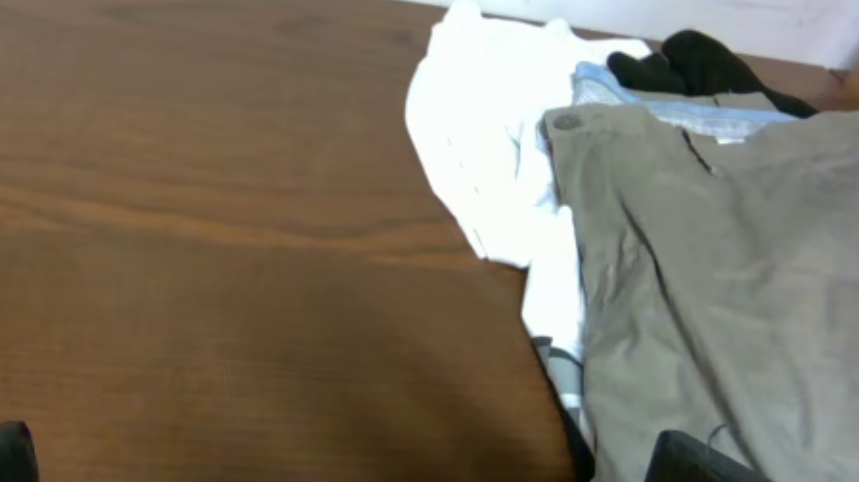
end effector tip to the khaki fabric at pixel <770, 245> distance:
29 centimeters
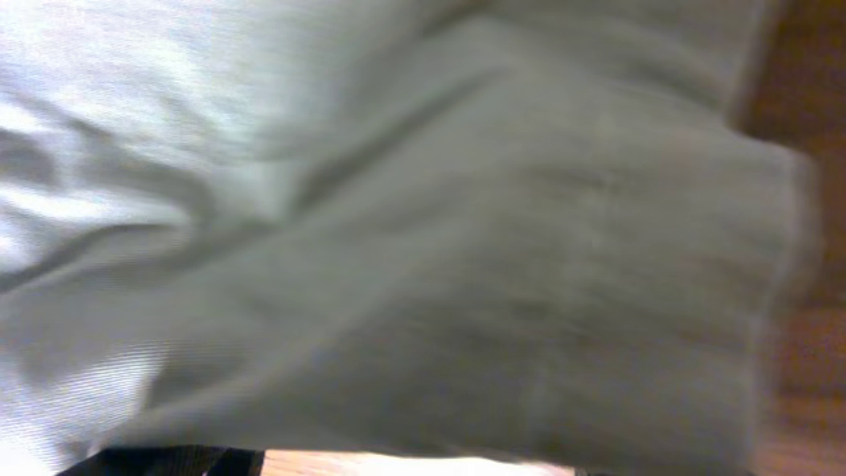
end effector tip to the garment at pixel <403, 229> distance:
4 centimeters
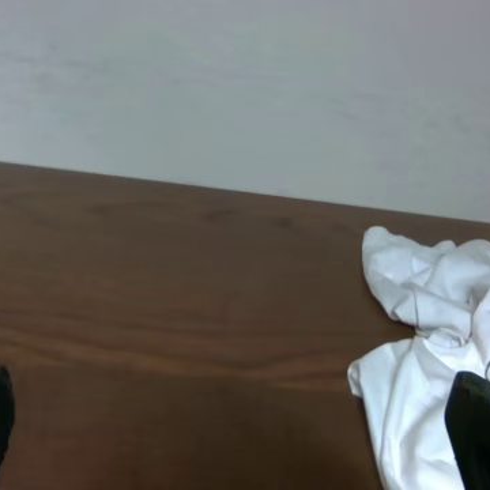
end effector tip to the white garment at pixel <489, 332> distance:
33 centimeters
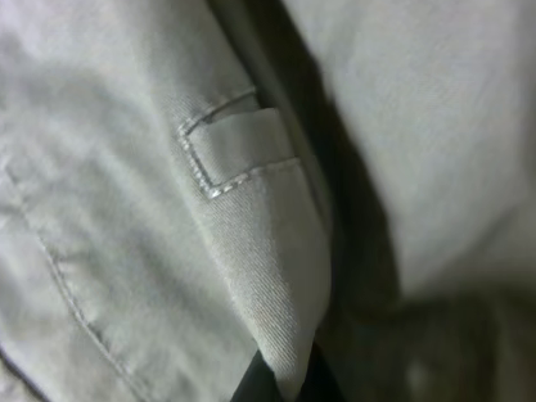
end effector tip to the garment at pixel <215, 176> distance:
5 centimeters
